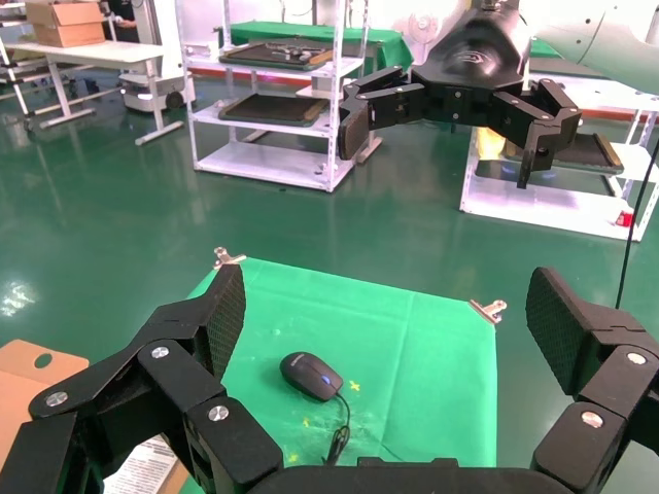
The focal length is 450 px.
What is the distance between the camera and the mouse located at [313, 375] in inches? Just the number.
Answer:
25.6
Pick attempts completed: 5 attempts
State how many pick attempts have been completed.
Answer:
5 attempts
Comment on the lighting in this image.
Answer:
The scene is brightly lit, with some overexposed areas near the top.
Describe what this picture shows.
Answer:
A robot gripper's black jaws frame a computer mouse on a green cloth-covered surface, with another robot arm and white shelves on a green floor behind.
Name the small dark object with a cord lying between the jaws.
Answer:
A computer mouse
Report the depth value at the spot at pixel [465, 407]. Report lengths in inches. Just the number.
Answer:
25.5
For this image, determine the depth of the spot at pixel [306, 293]. Report lengths in inches. Just the number.
Answer:
33.6
